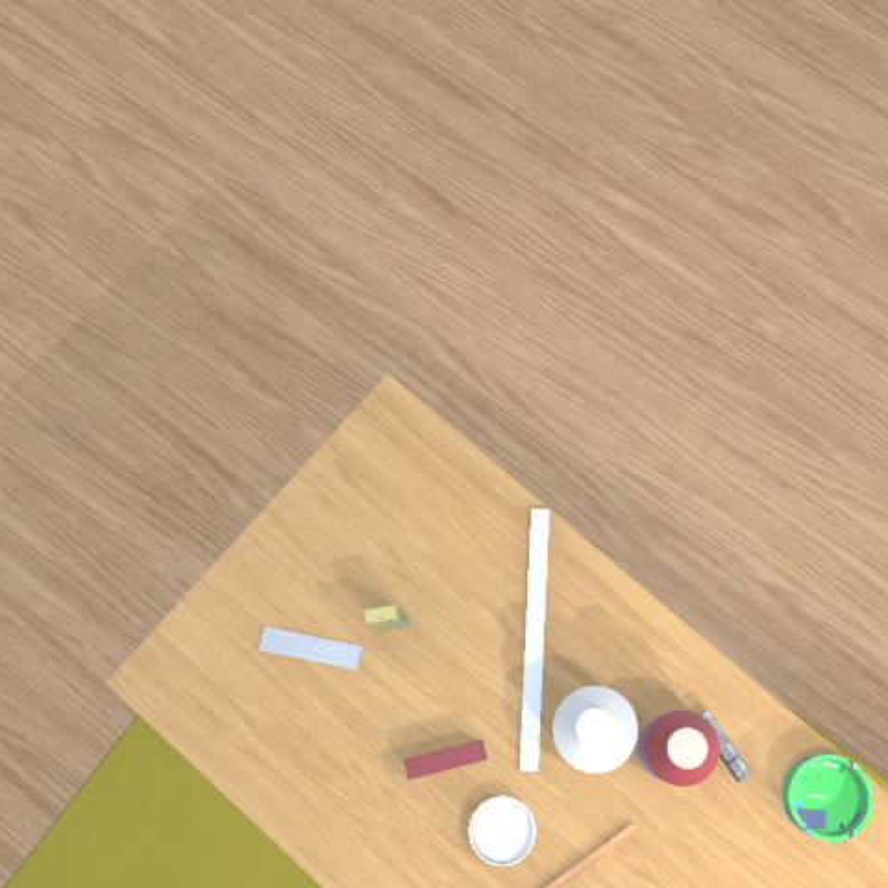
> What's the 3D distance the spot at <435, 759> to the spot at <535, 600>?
6.5 inches
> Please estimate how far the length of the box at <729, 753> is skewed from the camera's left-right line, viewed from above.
57°
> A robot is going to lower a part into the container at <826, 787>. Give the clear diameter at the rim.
2.4 inches
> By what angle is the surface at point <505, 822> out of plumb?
90°
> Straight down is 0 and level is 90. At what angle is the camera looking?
15°
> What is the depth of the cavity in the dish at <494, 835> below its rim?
0.6 inches
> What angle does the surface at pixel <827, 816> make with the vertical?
90°
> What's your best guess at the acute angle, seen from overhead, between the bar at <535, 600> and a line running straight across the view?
87°
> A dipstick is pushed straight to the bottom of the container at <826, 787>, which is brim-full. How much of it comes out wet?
1.5 inches
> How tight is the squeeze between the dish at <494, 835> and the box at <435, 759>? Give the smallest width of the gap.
1.3 inches
